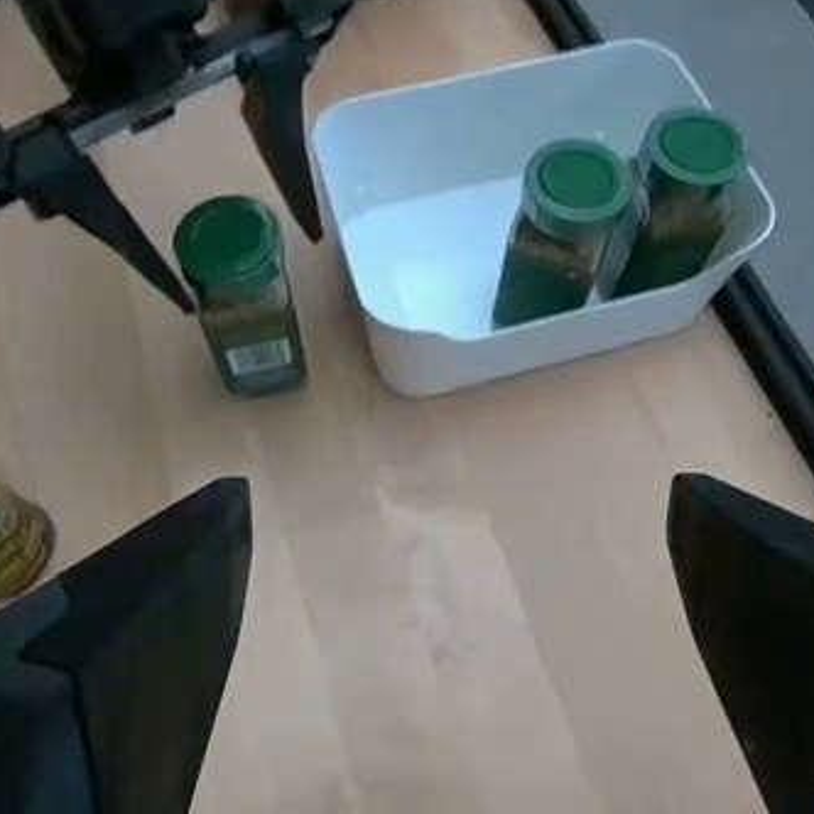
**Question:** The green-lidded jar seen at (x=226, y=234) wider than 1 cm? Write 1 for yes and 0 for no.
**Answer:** 1

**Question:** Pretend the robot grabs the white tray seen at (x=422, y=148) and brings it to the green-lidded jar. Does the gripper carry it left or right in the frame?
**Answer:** Left

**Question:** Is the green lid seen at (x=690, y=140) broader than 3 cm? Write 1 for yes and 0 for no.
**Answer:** 1

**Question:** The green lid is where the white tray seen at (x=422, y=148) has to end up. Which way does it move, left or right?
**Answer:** Right

